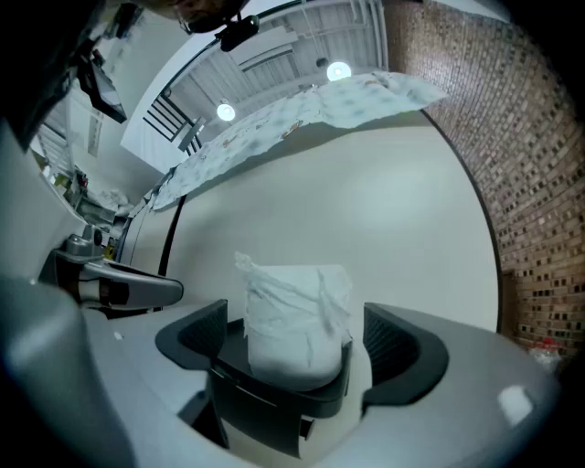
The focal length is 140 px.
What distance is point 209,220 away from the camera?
35.4 centimetres

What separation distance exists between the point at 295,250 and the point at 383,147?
244 millimetres

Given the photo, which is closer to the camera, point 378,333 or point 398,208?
point 378,333

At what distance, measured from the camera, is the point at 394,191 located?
0.173 metres

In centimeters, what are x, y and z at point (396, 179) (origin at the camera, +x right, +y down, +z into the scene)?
(15.9, -8.2, 17.6)

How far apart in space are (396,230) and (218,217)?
0.385 metres

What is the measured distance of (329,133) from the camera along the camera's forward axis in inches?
10.47

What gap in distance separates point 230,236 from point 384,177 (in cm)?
31.5

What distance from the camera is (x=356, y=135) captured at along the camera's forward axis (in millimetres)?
236

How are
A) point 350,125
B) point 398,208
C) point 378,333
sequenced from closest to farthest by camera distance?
point 378,333 < point 398,208 < point 350,125

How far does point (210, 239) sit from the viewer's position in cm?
32.2

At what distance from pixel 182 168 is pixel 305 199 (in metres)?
0.883

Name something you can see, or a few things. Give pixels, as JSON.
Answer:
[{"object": "holder", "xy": [273, 402]}, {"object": "roll", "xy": [298, 316]}]

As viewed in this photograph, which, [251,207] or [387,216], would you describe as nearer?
[387,216]

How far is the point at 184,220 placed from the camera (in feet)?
1.465

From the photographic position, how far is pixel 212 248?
0.308 metres

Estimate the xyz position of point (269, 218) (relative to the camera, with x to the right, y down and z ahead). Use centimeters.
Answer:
(-4.5, -2.7, 25.7)

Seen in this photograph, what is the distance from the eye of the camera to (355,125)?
233 millimetres
